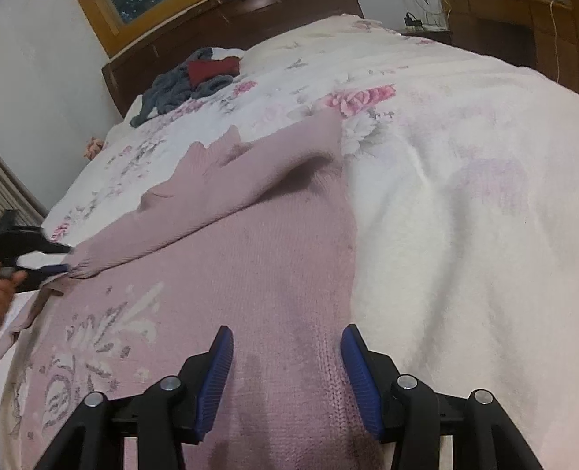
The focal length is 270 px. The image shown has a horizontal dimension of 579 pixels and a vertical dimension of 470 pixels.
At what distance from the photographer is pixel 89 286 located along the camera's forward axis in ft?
1.022

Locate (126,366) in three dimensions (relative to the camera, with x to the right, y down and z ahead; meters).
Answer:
(-0.138, 0.107, 0.177)

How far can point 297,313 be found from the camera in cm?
14.9

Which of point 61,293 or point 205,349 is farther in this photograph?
point 61,293

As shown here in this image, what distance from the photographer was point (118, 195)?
1.889 feet

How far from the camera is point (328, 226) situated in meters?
0.195

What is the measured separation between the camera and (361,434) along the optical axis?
0.089 meters

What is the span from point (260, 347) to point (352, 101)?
363mm

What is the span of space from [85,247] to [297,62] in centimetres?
86.8

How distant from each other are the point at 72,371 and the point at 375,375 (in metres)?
0.313

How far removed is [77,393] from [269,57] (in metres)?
1.418

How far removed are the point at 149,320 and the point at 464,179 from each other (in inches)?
11.57

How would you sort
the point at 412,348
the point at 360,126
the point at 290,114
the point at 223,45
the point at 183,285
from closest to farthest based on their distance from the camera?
the point at 412,348 → the point at 183,285 → the point at 360,126 → the point at 290,114 → the point at 223,45

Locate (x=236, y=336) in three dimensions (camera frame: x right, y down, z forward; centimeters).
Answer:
(-3.3, 6.3, 15.7)

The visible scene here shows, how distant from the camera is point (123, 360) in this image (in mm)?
182

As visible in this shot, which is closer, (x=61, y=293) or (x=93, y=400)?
(x=93, y=400)

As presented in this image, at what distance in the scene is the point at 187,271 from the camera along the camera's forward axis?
231 mm

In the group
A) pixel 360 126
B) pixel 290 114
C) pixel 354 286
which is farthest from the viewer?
pixel 290 114

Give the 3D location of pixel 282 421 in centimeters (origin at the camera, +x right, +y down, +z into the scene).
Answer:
(-0.3, 8.9, 10.7)

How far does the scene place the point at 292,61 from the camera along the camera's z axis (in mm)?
882

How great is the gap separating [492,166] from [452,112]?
0.124 m

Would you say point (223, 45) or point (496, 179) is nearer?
point (496, 179)

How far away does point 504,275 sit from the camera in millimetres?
125
